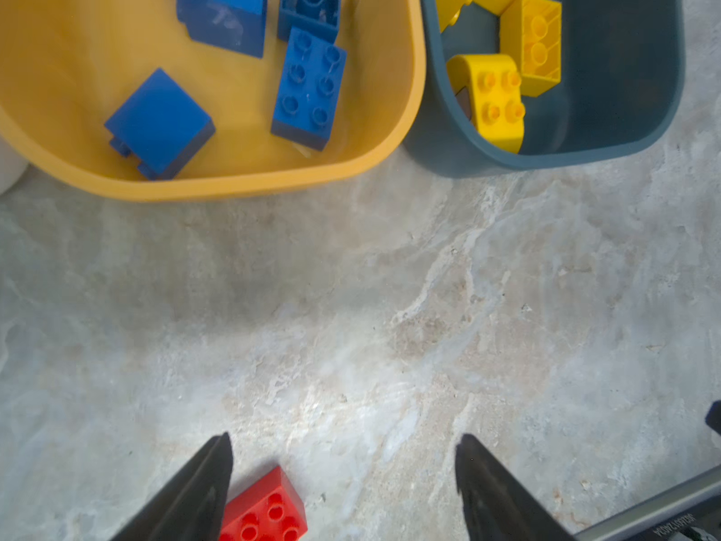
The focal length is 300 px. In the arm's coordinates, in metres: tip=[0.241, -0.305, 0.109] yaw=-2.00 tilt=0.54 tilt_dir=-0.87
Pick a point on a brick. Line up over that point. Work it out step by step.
Brick: at (266, 513)
Going straight down, the gripper lands at: (300, 367)
Offset right in the image ≈ -0.021 m
Offset up in the image ≈ -0.067 m
Image right, in the arm's axes = (cos(yaw), sin(yaw)) = (cos(-2.00), sin(-2.00)) = (-0.416, -0.909)
Image up, in the arm's axes = (-sin(yaw), cos(yaw)) = (0.909, -0.416)
Move = offset right × image right + offset up × image up = -0.021 × (-0.416, -0.909) + (-0.067) × (0.909, -0.416) = (-0.052, 0.047) m
New position = tip + move = (0.241, -0.305) + (-0.052, 0.047) = (0.189, -0.258) m
Length of the move = √((-0.052)² + 0.047²) = 0.070 m
Lined up before moving (within 0.02 m)? 0.070 ≥ 0.02, so no
